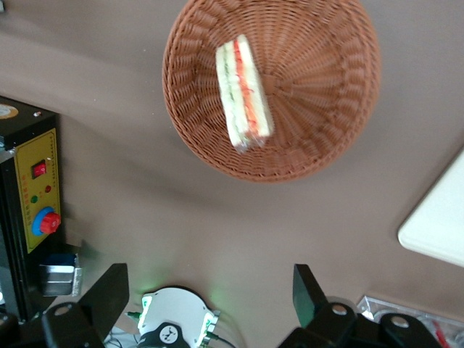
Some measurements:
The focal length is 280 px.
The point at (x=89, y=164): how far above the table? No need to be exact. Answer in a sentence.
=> Its height is 0 inches.
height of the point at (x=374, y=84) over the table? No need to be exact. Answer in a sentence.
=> It's 2 inches up.
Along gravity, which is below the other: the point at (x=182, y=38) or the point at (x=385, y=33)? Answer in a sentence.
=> It's the point at (x=385, y=33).
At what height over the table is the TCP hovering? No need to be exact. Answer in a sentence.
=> I'd estimate 13 inches.
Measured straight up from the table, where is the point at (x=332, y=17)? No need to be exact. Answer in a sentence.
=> Its height is 1 inch.
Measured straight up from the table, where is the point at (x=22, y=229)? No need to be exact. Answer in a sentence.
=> It's 4 inches up.
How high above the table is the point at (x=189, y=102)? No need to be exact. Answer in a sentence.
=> Its height is 1 inch.
